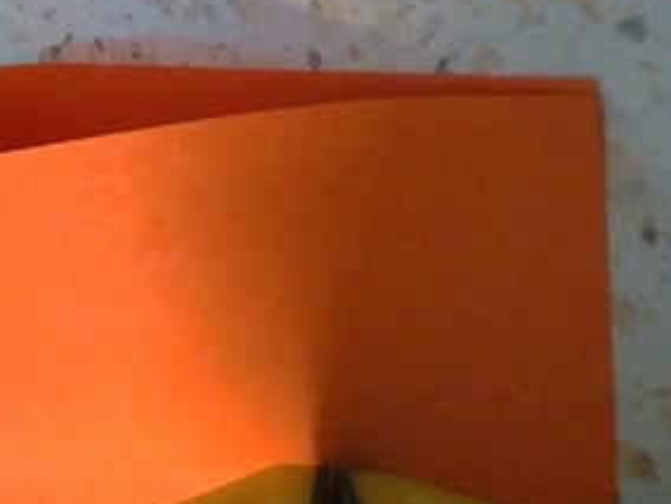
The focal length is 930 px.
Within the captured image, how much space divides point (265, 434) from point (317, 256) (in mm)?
23

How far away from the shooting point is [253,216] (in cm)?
8.1

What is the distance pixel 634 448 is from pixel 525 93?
0.091 feet

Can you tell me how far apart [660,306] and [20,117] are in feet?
0.247

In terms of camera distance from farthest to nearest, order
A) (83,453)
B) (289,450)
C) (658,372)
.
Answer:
(83,453)
(289,450)
(658,372)

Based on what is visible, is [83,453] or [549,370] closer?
[549,370]

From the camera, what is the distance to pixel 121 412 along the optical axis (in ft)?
0.348

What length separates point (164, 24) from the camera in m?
0.090

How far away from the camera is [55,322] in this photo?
105mm

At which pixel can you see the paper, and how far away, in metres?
[251, 273], 0.085 metres

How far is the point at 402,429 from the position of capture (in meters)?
0.084

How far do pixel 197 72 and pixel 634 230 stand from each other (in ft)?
0.145

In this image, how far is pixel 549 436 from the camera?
0.075m

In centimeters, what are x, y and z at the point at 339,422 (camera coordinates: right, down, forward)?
(0.0, 1.6, 8.8)

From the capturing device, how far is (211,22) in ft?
0.279

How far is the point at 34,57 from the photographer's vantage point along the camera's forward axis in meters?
0.107

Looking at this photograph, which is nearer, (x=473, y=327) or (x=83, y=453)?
(x=473, y=327)

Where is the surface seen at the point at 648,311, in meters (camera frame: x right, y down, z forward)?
(0.022, 0.004, 0.066)
